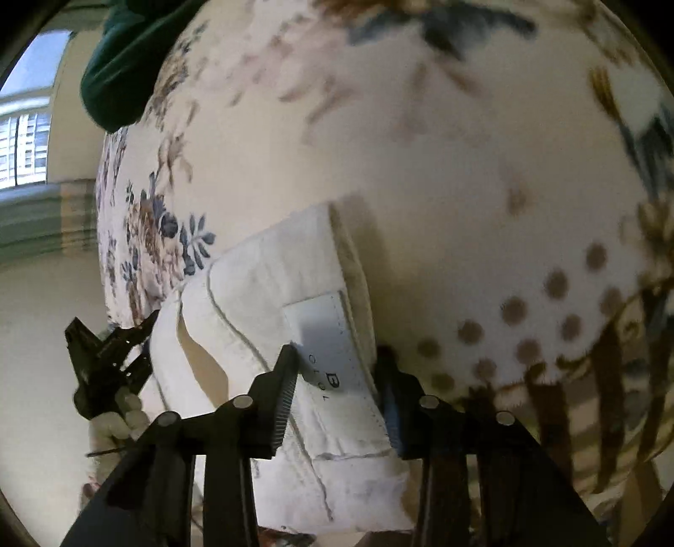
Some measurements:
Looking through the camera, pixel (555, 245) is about 7.8 centimeters away.
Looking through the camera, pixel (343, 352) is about 10.9 centimeters away.
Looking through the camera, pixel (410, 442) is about 6.5 centimeters away.
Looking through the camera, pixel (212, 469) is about 4.8 centimeters away.
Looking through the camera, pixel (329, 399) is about 11.8 centimeters away.
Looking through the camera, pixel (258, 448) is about 6.3 centimeters away.
